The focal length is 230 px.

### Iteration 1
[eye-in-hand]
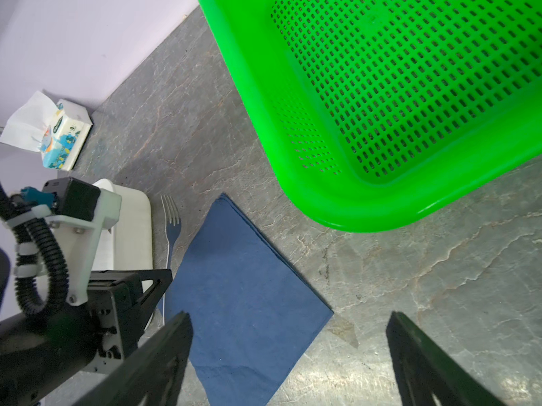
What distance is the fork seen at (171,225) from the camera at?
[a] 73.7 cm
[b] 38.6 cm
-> b

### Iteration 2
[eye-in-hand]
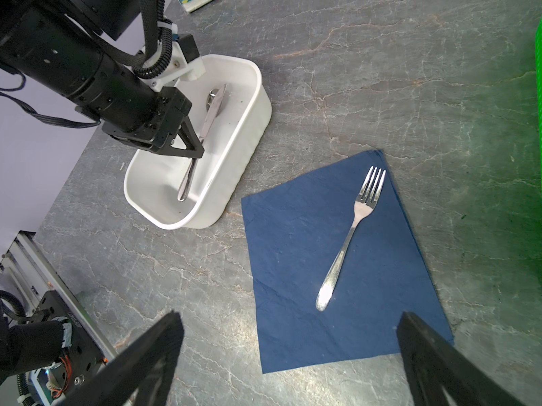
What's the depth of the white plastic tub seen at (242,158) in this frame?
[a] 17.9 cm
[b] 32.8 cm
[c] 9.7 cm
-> b
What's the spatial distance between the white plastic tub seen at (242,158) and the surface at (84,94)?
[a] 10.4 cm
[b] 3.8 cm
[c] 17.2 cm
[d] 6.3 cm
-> c

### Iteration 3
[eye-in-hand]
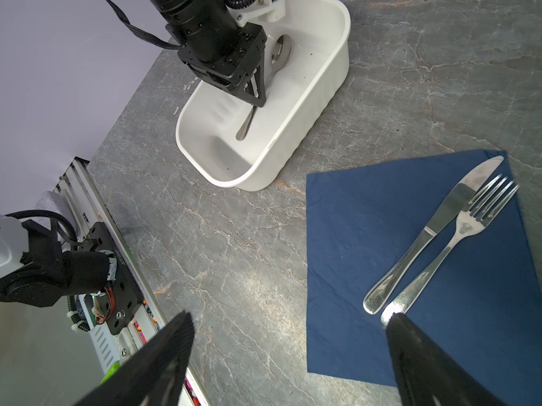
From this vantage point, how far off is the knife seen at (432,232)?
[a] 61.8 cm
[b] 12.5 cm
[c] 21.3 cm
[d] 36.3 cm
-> c
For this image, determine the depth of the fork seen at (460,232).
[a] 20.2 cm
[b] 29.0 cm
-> a

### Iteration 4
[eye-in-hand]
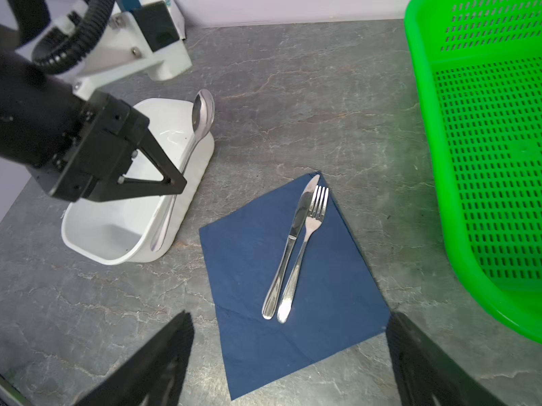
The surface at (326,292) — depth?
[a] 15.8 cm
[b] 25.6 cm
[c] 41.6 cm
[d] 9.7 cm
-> b
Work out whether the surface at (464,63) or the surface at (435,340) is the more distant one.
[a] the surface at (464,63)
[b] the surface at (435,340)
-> a
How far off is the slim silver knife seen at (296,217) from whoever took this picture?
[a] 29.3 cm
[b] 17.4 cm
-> a
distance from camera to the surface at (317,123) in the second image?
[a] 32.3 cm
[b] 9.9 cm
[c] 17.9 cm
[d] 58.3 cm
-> a
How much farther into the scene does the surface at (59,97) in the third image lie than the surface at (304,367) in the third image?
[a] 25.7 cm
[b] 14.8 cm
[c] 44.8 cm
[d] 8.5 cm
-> a
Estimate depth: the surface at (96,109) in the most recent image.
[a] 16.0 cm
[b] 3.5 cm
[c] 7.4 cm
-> a
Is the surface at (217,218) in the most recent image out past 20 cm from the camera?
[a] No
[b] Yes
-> b
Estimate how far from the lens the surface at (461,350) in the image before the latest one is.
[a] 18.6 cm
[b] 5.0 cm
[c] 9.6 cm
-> a
